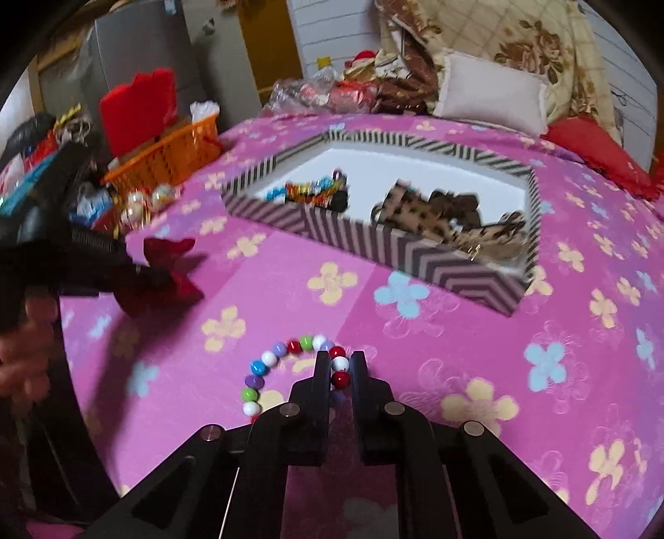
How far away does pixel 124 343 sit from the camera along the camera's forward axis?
0.612 feet

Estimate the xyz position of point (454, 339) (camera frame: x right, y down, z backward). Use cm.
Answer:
(7.5, 2.8, -14.6)

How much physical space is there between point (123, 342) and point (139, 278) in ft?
0.277

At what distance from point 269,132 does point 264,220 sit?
523 mm

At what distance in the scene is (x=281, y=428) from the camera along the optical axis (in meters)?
0.066

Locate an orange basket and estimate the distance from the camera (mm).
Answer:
(174, 154), 426 mm

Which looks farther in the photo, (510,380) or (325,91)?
(325,91)

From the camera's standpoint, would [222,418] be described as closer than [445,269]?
Yes

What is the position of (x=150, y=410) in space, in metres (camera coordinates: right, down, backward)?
(-0.136, 0.086, -0.140)

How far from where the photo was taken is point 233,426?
13.1 centimetres

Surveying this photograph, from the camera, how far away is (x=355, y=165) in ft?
1.078

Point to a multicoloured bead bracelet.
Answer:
(290, 365)

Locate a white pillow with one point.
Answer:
(494,93)

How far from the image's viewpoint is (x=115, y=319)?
21.3 centimetres

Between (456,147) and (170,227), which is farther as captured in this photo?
(170,227)

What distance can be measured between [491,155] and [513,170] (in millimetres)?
34

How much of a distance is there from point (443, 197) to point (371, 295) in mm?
131

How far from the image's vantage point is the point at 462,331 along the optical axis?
148mm

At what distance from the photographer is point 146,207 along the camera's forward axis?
366mm

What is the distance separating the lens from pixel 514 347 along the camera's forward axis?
0.133m
